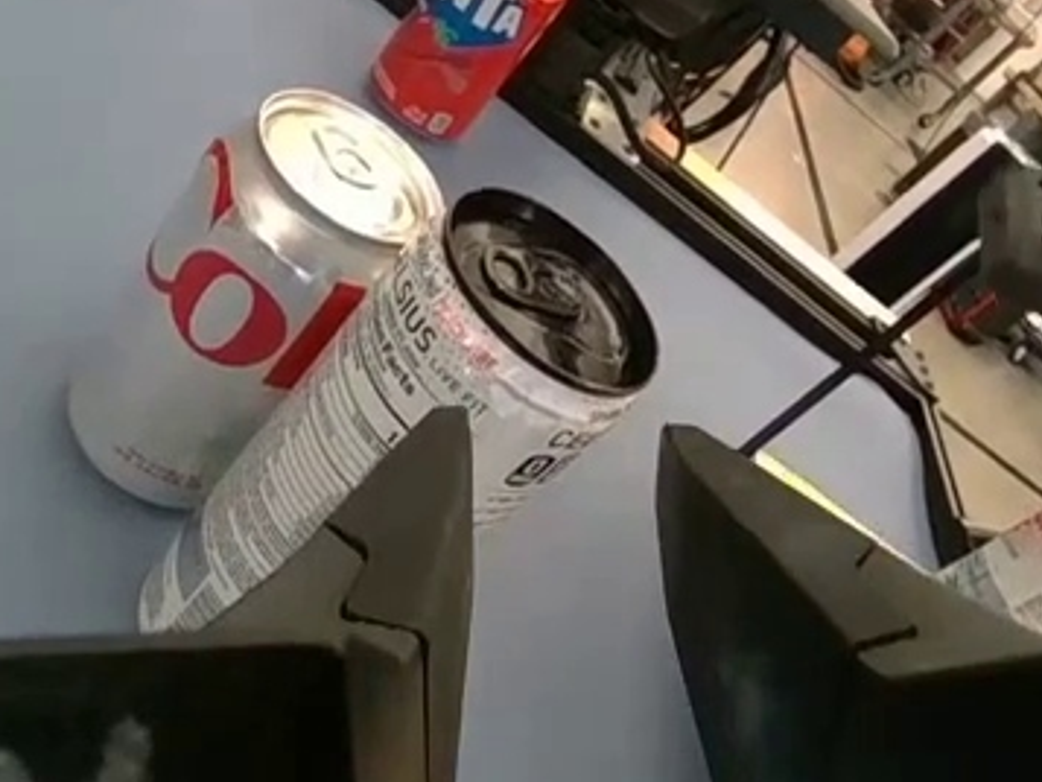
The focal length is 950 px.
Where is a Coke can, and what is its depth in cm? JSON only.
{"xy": [264, 299], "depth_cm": 23.5}
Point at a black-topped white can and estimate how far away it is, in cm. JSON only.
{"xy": [523, 342], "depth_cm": 17.9}
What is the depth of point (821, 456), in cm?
58.0
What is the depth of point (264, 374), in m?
0.25
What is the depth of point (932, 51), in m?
4.25
